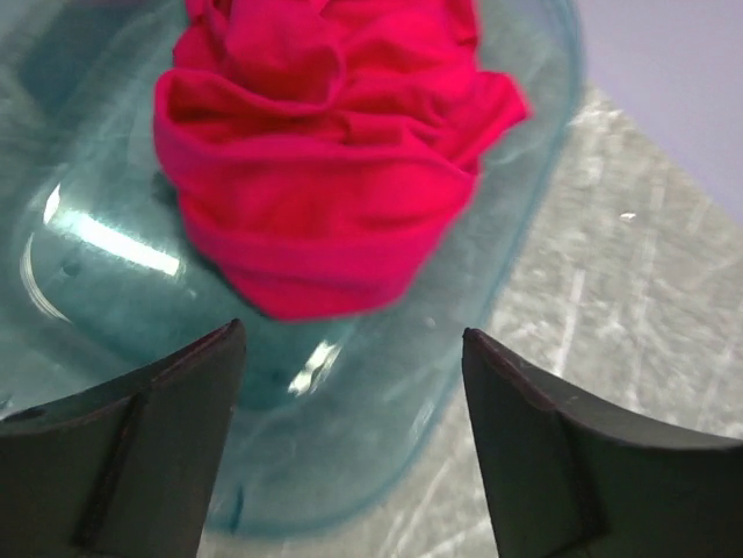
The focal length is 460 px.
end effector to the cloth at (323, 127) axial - 11.6 centimetres
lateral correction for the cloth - left
